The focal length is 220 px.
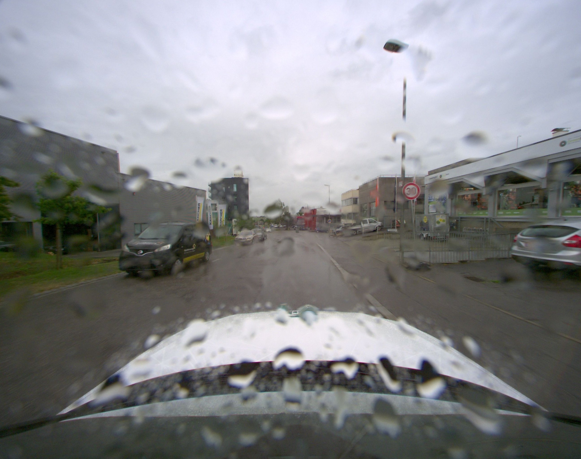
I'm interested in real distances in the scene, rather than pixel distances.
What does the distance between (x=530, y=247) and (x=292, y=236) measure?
3344cm

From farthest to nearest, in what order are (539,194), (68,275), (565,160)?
(539,194) > (565,160) > (68,275)

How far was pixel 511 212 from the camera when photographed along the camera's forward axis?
14.4 m

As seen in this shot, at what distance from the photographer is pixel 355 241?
68.2 ft

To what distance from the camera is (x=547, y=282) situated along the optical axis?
5430mm

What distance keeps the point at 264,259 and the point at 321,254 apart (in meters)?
3.69

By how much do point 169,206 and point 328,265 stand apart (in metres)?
26.8

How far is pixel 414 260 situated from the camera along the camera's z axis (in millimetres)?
10623

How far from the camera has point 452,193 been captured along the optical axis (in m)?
18.8

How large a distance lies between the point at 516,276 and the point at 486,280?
2.66 feet

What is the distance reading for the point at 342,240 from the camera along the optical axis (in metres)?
23.3

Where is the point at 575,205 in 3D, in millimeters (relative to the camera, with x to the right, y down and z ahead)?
(15188, -1193, 11741)

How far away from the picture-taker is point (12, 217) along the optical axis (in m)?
5.26

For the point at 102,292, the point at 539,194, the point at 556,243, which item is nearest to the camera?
the point at 102,292

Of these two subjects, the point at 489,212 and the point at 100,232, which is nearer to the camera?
the point at 489,212

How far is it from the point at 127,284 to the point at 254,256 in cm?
598

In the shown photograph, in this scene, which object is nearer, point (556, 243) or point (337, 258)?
point (556, 243)

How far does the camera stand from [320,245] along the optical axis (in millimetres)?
17867

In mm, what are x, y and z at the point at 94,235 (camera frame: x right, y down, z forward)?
(-20008, 762, 21793)

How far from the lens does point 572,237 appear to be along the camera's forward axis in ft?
18.2

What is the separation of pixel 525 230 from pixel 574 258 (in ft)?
4.24

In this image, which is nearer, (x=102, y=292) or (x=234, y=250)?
(x=102, y=292)

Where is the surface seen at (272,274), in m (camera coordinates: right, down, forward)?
(-0.72, 1.53, 7.19)
